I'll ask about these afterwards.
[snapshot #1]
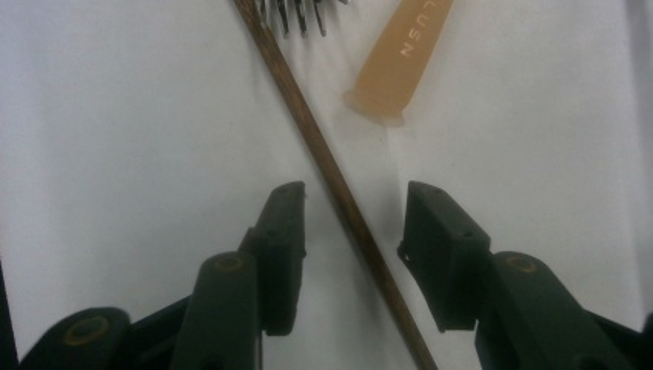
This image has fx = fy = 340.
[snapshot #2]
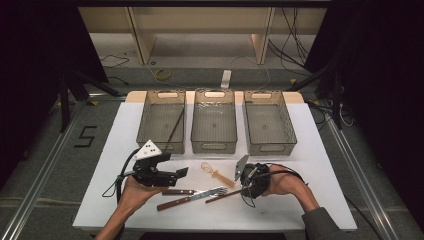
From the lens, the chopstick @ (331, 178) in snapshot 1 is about 113 mm away.
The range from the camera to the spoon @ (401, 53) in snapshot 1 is 99 mm.
